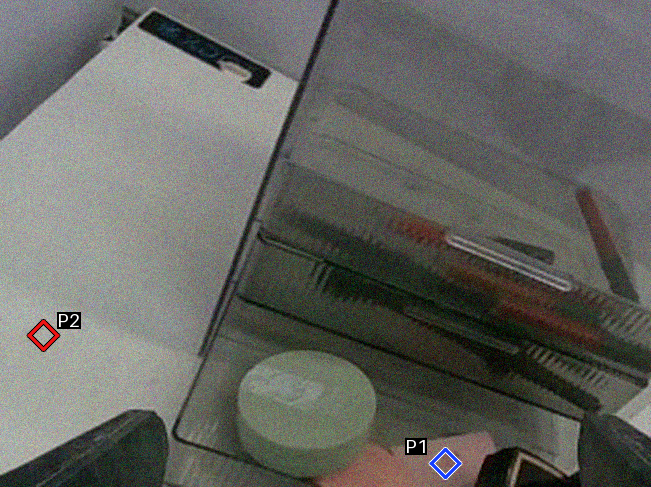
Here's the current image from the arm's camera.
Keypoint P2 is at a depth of 18.3 inches.
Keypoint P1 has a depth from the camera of 18.5 inches.
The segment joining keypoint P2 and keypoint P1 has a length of 9.6 inches.
